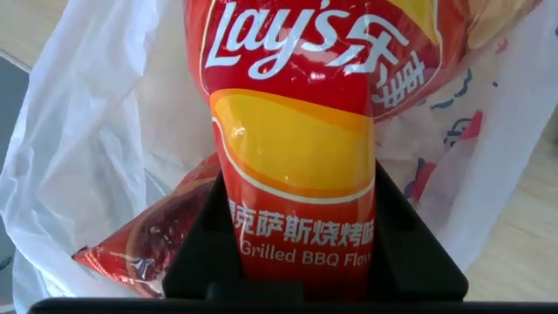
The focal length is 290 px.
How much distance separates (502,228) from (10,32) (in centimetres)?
46.2

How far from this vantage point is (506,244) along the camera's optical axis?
183mm

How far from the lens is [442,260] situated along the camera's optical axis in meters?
0.071

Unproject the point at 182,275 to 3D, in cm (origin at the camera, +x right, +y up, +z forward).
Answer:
(-2.4, -2.9, 6.8)

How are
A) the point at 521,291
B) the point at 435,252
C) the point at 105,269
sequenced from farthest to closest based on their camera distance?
the point at 521,291 > the point at 105,269 > the point at 435,252

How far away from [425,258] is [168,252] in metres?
0.080

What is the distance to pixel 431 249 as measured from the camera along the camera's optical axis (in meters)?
0.074

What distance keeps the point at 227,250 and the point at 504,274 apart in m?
0.193

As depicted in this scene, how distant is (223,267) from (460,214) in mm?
179

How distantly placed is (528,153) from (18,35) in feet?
1.505

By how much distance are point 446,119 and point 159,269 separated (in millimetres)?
195

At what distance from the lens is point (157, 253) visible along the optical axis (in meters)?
0.097

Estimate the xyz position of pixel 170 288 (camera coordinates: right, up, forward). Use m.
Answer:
(-0.026, -0.031, 0.065)

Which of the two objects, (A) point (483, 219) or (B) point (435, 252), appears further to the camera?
(A) point (483, 219)

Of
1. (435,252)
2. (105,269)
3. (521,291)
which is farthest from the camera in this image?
(521,291)

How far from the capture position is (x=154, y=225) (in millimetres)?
102

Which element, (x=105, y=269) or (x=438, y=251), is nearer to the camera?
(x=438, y=251)

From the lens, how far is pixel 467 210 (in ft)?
0.618

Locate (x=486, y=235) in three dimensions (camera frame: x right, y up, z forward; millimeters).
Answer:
(135, -51, 185)

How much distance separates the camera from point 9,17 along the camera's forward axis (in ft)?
0.942

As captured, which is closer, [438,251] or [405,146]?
[438,251]

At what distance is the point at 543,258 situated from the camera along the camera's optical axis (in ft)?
0.586

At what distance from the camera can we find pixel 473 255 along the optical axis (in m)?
0.182
